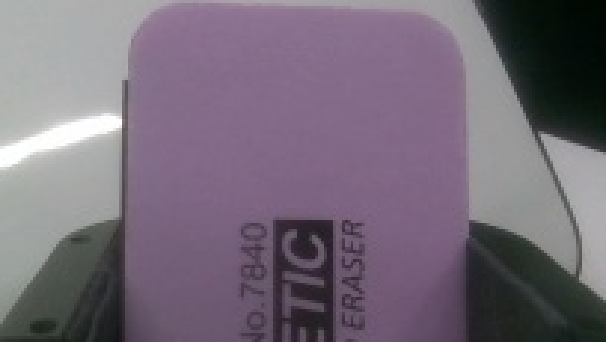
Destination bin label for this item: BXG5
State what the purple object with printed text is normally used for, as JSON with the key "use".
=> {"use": "wiping writing off a board"}
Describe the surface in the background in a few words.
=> A shiny white surface
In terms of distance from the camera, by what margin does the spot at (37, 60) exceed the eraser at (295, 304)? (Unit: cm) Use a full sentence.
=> Measured from the camera, the spot at (37, 60) sits behind the eraser at (295, 304) by 12.0 cm.
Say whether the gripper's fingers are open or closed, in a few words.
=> Open, fingers apart
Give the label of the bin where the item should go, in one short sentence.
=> The item should go in the bin labelled BXG5.
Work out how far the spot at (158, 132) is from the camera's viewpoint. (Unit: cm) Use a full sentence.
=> From the lens, the spot at (158, 132) is about 8.6 cm away.
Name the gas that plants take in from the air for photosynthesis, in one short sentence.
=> Plants take in carbon dioxide for photosynthesis.
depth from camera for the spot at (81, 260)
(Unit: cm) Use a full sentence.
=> By my estimate, the spot at (81, 260) is 8.1 cm from the camera.
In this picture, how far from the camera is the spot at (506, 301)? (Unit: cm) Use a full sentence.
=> The distance between the camera and the spot at (506, 301) comes out to 7.8 cm.
